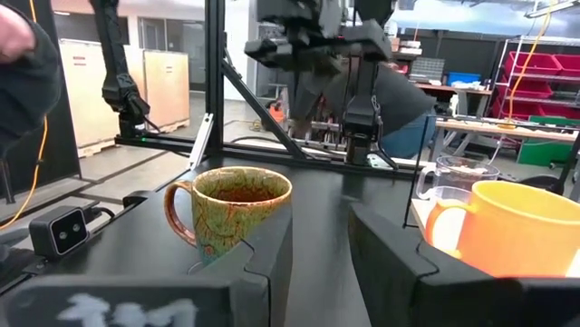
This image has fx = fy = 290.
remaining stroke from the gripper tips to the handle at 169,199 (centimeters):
19.6
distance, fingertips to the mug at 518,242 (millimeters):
224
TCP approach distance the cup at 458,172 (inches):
9.7
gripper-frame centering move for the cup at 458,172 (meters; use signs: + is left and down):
-0.200, 0.084
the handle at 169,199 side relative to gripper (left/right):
left
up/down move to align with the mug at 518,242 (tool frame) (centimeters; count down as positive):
8.9
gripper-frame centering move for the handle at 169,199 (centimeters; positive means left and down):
14.8, 9.7
